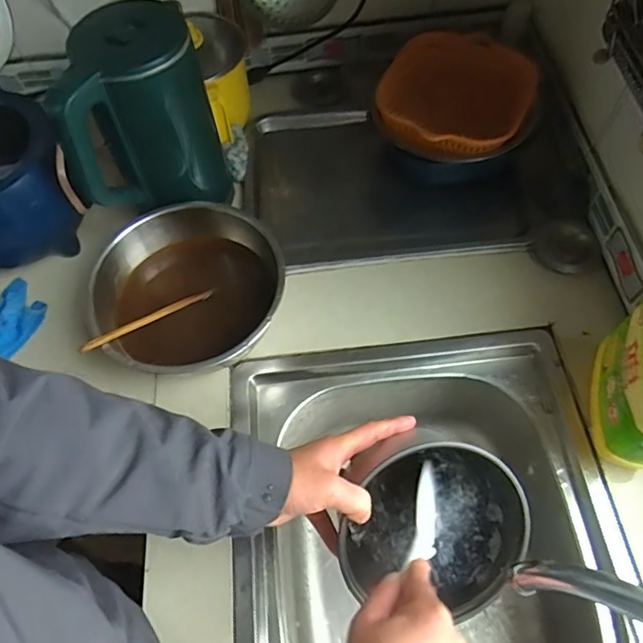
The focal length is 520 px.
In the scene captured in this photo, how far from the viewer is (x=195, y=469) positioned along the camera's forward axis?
373 mm

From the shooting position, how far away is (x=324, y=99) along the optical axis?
2.786 ft

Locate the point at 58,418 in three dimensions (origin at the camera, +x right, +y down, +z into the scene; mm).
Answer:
(-162, 60, 323)

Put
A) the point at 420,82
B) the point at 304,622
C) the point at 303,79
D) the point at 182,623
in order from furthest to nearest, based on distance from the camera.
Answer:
the point at 303,79 → the point at 420,82 → the point at 304,622 → the point at 182,623

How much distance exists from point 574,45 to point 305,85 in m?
0.403

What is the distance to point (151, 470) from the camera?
1.170ft

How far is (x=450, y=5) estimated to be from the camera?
0.815 m

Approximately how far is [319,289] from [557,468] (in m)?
0.347

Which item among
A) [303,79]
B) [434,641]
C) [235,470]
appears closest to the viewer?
[434,641]

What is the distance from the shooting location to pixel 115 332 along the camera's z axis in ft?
1.836

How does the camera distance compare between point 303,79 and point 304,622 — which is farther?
point 303,79

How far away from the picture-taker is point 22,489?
0.319 metres

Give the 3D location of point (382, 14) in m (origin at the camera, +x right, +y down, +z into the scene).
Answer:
(0.096, -0.481, 0.818)

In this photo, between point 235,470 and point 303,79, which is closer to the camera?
point 235,470

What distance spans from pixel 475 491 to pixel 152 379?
14.87 inches

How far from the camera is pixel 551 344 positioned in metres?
0.639

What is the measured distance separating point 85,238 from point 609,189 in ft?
2.244

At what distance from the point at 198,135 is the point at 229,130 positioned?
3.71 inches

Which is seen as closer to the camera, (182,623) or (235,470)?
(235,470)

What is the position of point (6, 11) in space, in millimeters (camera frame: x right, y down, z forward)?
(-358, -352, 594)

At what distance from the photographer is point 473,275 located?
26.64 inches

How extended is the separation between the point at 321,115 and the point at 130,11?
32.5 centimetres

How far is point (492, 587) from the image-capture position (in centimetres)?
46.0
